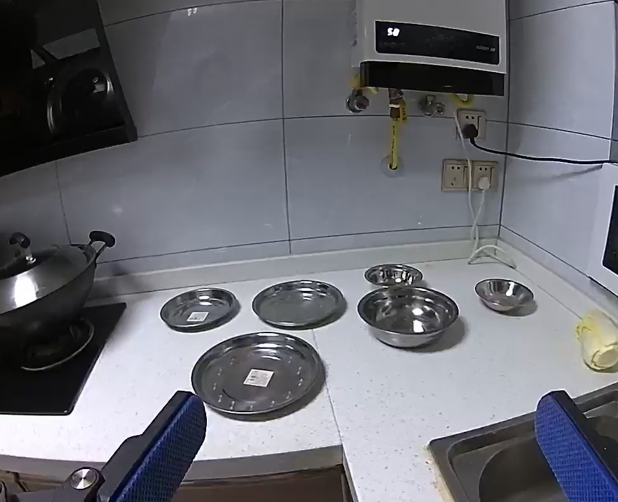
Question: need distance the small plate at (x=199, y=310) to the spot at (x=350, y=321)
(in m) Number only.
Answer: 0.331

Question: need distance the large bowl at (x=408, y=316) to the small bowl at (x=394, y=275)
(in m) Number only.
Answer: 0.171

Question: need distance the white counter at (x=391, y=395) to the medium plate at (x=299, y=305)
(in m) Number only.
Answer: 0.329

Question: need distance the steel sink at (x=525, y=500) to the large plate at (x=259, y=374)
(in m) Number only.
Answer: 0.442

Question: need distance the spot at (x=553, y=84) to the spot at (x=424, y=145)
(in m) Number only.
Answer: 0.357

